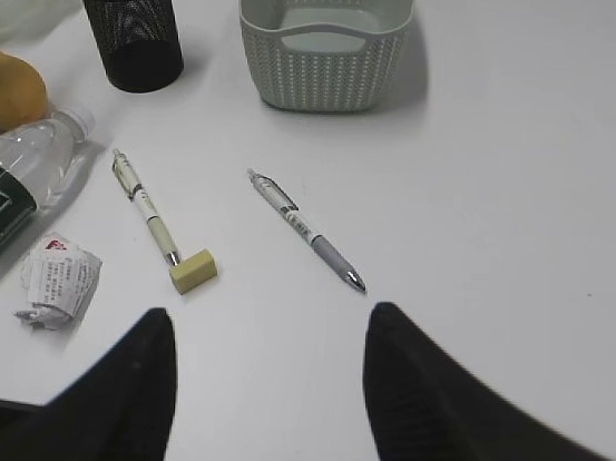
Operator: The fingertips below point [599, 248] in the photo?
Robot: Yes
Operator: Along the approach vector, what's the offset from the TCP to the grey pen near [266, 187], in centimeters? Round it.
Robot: 32cm
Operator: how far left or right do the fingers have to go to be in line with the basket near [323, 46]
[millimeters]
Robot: Right: 49mm
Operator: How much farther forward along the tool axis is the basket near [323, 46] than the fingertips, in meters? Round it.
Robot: 0.37m
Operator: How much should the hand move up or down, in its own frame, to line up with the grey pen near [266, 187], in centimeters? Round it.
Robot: Down: 8cm
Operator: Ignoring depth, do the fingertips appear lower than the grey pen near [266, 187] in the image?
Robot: Yes
